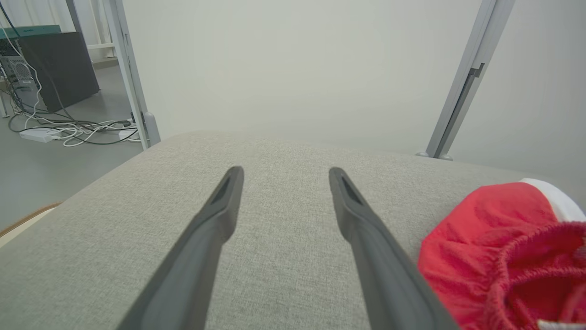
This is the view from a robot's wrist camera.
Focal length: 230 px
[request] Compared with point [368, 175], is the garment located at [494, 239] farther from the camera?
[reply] no
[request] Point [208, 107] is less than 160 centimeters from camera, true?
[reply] yes
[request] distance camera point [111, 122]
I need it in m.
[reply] 1.308 meters
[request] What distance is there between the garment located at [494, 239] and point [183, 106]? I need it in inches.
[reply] 34.3 inches
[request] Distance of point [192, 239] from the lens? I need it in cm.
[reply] 7.1 centimeters
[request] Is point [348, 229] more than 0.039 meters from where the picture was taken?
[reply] yes
